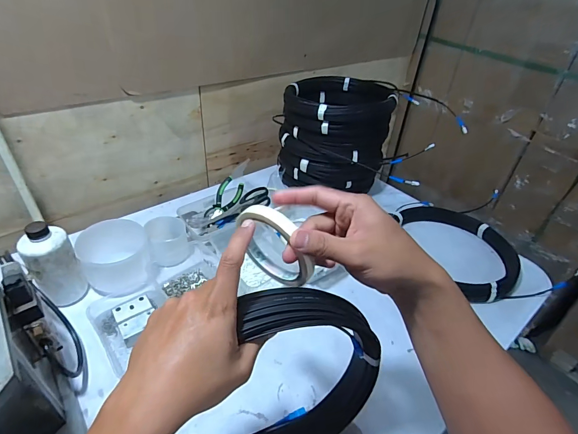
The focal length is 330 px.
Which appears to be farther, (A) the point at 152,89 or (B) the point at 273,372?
(A) the point at 152,89

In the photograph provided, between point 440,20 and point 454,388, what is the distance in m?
1.37

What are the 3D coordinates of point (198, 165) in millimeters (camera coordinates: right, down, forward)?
(-279, -160, 1016)

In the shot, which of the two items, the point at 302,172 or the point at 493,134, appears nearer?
the point at 302,172

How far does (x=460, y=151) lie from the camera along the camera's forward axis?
1.39 m

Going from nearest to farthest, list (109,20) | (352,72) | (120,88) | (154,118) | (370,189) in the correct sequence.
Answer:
1. (109,20)
2. (120,88)
3. (154,118)
4. (370,189)
5. (352,72)

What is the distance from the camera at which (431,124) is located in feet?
4.75

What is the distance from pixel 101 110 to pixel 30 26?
195 millimetres

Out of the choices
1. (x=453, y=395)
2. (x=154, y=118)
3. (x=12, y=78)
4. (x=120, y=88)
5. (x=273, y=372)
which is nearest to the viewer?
(x=453, y=395)

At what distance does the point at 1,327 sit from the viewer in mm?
323

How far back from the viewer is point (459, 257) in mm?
803

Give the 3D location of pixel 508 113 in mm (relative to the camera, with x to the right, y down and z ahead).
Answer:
(763, -361, 1179)

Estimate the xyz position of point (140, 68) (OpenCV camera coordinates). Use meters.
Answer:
(-0.349, -0.348, 0.768)

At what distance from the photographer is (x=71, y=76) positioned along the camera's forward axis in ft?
2.25

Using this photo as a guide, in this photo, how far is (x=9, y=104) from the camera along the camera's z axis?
0.64 metres

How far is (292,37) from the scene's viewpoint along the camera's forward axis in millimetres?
1014

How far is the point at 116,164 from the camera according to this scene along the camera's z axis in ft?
2.81

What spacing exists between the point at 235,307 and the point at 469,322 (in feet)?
0.69

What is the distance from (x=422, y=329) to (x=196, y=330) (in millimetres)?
207

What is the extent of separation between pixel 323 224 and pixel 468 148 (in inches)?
50.15

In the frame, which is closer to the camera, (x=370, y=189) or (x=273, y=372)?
(x=273, y=372)

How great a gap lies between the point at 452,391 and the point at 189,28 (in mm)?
883

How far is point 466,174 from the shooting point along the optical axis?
140.2 centimetres
